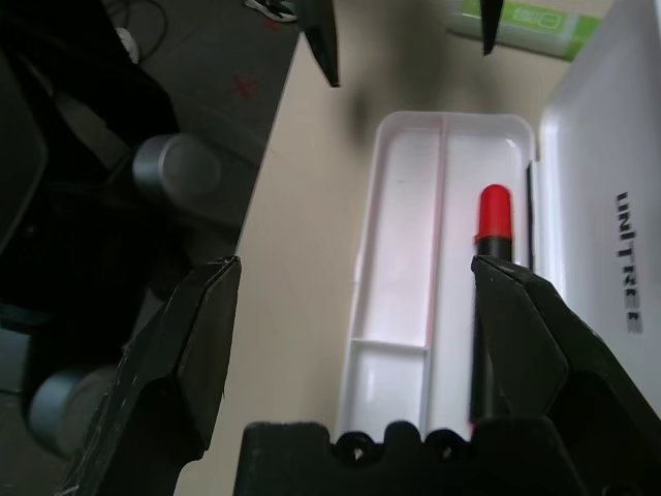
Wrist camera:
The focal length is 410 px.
### Along the viewing direction, how far away is the surface at (58, 374)? Tell me briefly.
The z-distance from the camera to the surface at (58, 374) is 33.8 cm.

### Given 10 cm, is the surface at (423, 369) nearer the camera than that? Answer yes or no.
No.

### Is the surface at (276, 109) more remote from the camera than the surface at (439, 68)? Answer yes or no.
Yes.

